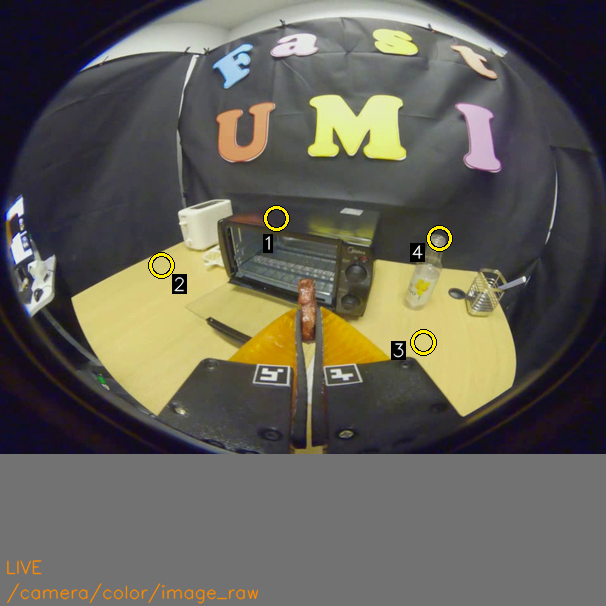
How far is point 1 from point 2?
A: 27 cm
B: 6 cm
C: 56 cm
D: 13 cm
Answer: C
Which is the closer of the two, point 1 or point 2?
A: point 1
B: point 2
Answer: A
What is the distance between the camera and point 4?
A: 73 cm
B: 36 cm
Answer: B
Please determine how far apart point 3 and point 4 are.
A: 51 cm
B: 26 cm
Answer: B
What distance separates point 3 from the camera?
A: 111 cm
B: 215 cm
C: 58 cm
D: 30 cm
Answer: D
